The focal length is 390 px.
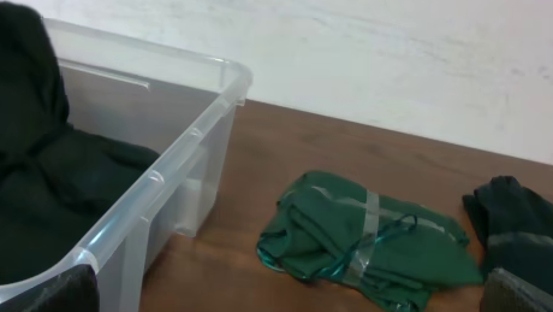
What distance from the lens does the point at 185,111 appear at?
1.207 feet

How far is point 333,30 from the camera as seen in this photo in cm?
55.8

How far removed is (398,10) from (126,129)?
38.9 centimetres

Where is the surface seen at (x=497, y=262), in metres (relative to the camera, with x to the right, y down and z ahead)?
(0.206, 0.099, 0.356)

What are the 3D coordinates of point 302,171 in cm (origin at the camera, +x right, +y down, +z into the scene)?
(3.1, 1.9, 47.0)

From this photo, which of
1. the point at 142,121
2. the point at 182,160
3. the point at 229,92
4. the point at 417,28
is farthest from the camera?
the point at 417,28

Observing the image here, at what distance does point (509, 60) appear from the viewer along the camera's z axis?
543 millimetres

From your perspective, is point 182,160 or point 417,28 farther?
point 417,28

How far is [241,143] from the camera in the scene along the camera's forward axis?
1.651 ft

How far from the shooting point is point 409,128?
2.011ft

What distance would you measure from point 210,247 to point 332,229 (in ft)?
0.35

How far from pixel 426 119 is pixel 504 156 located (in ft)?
0.47

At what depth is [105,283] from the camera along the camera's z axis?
20.2 centimetres

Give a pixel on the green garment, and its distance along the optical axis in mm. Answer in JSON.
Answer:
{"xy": [370, 243], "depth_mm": 311}

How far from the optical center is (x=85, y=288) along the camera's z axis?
0.09 metres

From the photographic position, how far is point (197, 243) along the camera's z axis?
1.123ft

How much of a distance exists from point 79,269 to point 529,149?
0.68 metres
